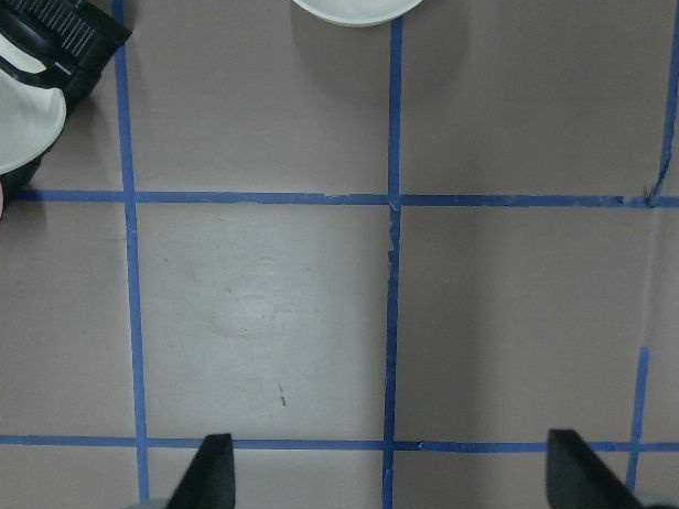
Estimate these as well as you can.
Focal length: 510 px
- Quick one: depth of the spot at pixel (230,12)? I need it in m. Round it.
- Approximately 0.44 m
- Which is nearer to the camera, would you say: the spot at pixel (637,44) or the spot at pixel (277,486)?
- The spot at pixel (637,44)
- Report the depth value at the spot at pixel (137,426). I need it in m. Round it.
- Approximately 0.50 m
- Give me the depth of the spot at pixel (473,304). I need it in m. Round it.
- Approximately 0.48 m
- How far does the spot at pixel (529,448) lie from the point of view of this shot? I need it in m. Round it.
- Approximately 0.50 m
